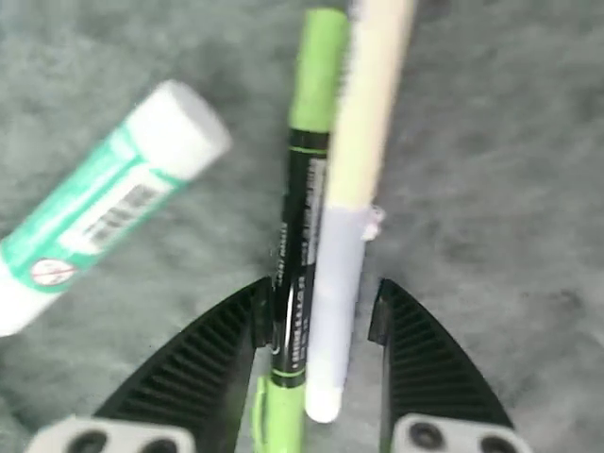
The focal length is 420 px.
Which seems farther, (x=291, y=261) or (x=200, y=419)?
(x=291, y=261)

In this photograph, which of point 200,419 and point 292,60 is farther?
point 292,60

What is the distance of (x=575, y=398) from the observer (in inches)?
5.46

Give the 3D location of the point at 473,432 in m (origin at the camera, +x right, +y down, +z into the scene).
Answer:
(0.028, 0.036, 0.074)

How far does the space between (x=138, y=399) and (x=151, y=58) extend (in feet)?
0.271

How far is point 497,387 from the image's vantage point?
13.9 centimetres

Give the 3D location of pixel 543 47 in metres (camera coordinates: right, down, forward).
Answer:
(0.057, -0.044, 0.105)

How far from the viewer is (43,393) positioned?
151 millimetres

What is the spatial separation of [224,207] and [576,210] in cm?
9.8

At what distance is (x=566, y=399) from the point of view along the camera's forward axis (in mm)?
139

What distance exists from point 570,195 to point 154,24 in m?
0.118

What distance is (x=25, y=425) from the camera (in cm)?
15.7

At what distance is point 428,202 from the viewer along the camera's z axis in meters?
0.119

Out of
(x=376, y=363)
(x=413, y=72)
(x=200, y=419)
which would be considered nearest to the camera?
(x=200, y=419)

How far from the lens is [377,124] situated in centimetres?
10.3

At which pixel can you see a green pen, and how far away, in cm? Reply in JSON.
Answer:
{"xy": [307, 142], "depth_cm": 10.7}

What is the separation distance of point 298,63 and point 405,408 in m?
0.084

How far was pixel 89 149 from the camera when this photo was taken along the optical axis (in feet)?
0.394
